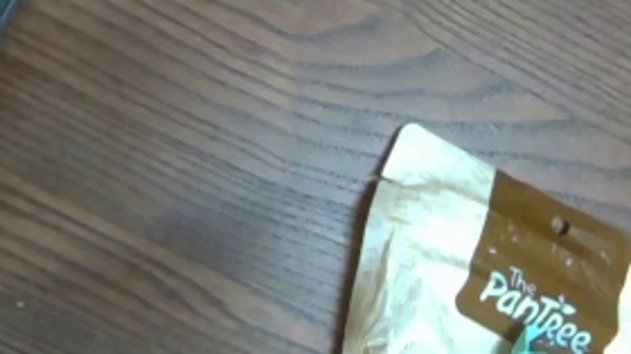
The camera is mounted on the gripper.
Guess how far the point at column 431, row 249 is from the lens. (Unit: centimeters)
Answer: Approximately 28.1 centimeters.
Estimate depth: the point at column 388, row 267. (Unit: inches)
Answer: The point at column 388, row 267 sits about 10.9 inches away.
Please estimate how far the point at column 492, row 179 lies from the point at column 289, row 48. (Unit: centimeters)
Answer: Roughly 9.9 centimeters.
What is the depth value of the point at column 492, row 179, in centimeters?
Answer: Estimated at 30.5 centimeters.
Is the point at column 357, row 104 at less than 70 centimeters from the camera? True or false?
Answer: true
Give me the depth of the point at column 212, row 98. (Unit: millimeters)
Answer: 289 millimeters or so.
